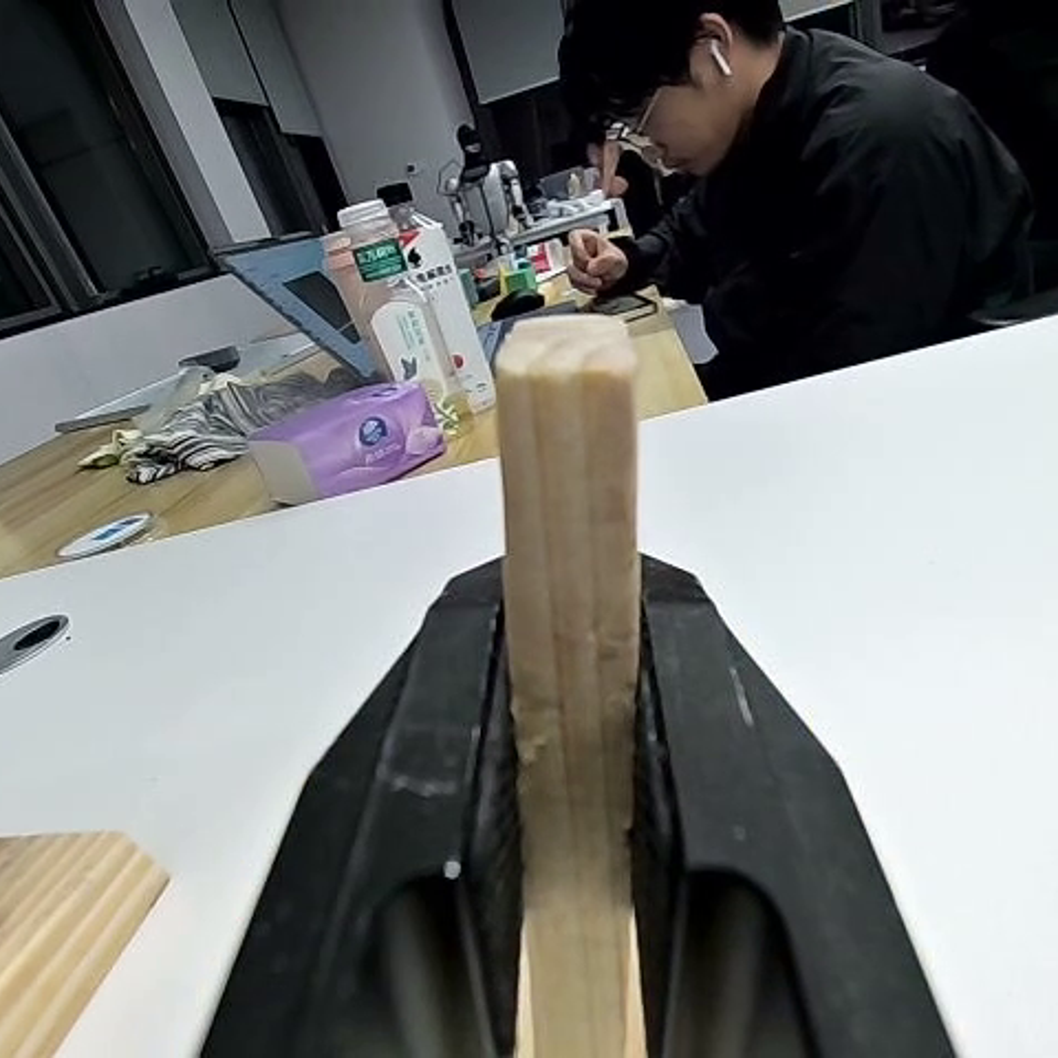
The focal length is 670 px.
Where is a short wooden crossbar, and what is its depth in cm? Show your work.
Pixel: (571, 664)
Opposite edges: (512, 689), (636, 685)
Apparent size = √((636 - 512)² + (689 - 685)²) = 124 px
Real size ≈ 1.3 cm
Depth = focal length · real size / apparent size = 670 · 1.3 / 124 = 7.0 cm
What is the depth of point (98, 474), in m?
0.875
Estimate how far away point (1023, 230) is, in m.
0.758
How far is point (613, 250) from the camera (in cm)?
102.5
